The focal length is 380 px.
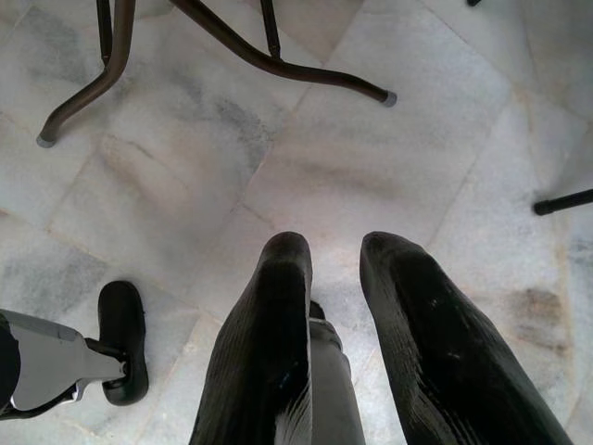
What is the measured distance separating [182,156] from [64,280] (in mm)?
298

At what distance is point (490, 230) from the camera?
2.196 feet

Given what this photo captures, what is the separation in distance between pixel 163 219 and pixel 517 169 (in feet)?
2.121

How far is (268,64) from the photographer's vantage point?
534 millimetres

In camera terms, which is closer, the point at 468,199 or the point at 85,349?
the point at 85,349

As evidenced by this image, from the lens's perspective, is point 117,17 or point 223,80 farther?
point 223,80

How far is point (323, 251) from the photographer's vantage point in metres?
0.657

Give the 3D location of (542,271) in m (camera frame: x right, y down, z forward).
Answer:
(0.434, 0.086, 0.664)

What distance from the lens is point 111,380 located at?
21.58 inches

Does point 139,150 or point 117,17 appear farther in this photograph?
point 139,150

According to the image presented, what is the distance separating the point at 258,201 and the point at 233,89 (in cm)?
22.0

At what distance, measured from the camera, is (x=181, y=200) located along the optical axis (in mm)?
672

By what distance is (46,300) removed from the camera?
2.121 feet

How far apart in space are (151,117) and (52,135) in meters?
0.170

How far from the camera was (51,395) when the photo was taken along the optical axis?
1.261 ft

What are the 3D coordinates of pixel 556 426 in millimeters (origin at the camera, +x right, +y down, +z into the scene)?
(39, 31, 57)

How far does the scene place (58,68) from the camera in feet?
2.333

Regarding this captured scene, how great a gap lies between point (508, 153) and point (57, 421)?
906mm

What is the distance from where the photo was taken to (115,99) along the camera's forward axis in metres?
0.702

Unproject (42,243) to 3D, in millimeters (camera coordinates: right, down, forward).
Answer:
(-452, 37, 661)

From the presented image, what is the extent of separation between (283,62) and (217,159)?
219 millimetres
